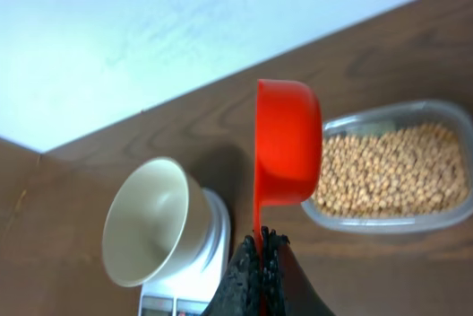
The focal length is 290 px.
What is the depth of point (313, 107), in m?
0.103
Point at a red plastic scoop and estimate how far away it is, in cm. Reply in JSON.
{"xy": [288, 113], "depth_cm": 9.9}
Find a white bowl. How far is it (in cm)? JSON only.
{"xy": [159, 219], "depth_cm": 45.2}
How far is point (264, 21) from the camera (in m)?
0.461
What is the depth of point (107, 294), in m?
0.514
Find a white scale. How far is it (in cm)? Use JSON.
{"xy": [176, 296], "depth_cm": 40.3}
